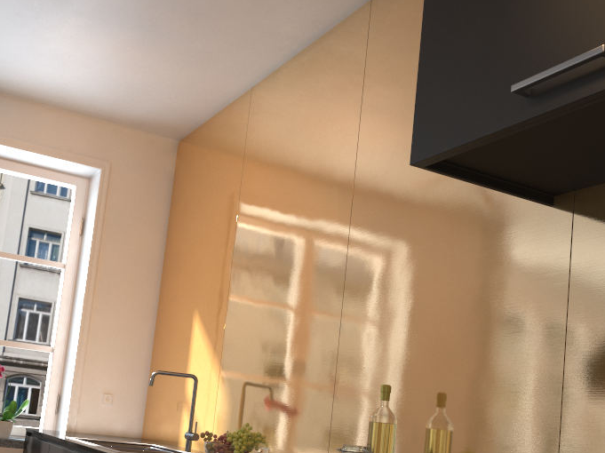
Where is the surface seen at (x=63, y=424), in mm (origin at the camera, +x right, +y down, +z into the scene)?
(-1419, 1167, 4491)

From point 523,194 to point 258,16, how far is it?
1770mm

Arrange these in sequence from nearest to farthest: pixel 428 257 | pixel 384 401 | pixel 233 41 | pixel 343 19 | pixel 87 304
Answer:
pixel 384 401, pixel 428 257, pixel 343 19, pixel 233 41, pixel 87 304

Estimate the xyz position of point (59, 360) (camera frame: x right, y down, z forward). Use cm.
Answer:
(-150, 82, 471)

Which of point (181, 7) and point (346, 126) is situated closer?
point (346, 126)

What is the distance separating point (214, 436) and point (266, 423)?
789mm

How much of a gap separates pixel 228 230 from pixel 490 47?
8.06 ft

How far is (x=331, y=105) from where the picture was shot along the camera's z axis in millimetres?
3416

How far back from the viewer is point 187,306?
440 centimetres

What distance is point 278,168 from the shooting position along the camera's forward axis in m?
3.74

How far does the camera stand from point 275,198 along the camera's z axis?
3699 mm

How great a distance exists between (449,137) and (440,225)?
2.49 ft

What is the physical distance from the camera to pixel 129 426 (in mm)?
4624

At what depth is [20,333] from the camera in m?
49.3

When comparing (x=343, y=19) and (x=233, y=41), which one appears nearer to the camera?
(x=343, y=19)

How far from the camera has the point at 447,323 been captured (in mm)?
2457

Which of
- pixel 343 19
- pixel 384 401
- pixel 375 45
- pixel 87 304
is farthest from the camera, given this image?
pixel 87 304

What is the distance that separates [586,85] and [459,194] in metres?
1.02

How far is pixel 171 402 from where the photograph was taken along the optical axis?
14.2 ft

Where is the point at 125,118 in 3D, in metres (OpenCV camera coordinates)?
(-1.07, -0.65, 4.80)

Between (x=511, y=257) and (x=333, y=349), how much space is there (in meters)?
0.92

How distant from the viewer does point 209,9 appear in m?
3.49
